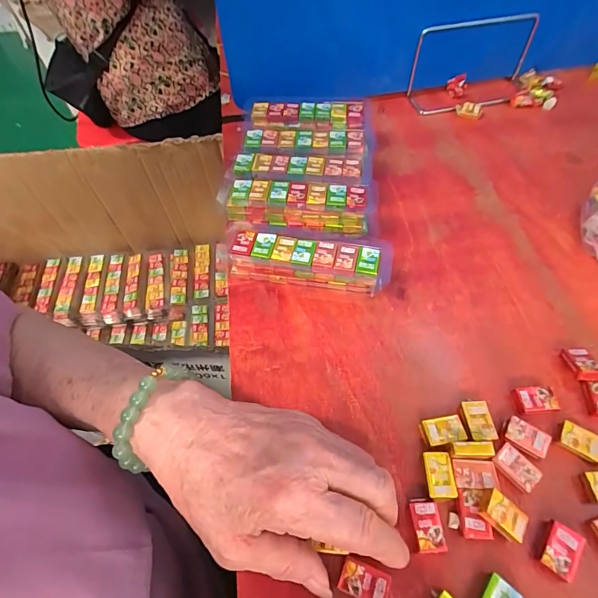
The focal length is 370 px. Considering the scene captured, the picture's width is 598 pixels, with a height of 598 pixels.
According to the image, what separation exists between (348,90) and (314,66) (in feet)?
0.263

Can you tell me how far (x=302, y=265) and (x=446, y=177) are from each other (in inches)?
8.59

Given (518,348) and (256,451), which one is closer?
(256,451)

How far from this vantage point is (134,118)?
2.564 ft

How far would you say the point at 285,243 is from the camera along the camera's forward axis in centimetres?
30.8

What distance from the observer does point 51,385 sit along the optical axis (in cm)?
24.9

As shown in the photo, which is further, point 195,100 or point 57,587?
point 195,100

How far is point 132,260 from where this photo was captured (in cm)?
71.2

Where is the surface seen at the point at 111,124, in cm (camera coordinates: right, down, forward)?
(-40.9, -38.2, 81.7)

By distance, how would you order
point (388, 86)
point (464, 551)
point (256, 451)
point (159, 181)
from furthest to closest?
1. point (159, 181)
2. point (388, 86)
3. point (464, 551)
4. point (256, 451)

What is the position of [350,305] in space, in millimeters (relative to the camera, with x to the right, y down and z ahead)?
(43, 5, 312)

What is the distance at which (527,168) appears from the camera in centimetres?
40.8

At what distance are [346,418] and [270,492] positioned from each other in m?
0.096

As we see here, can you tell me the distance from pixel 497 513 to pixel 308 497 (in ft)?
0.384

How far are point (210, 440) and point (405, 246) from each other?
0.800 ft

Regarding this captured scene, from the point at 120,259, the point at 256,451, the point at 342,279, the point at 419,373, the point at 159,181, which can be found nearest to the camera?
the point at 256,451

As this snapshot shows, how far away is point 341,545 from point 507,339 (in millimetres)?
199

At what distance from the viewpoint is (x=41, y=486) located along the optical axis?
0.204 m

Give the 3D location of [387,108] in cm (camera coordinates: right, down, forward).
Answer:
(11.1, -24.0, 47.1)

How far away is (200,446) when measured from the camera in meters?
0.193

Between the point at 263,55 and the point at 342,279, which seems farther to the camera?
the point at 263,55

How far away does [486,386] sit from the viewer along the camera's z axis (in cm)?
26.8

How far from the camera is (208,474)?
7.28 inches
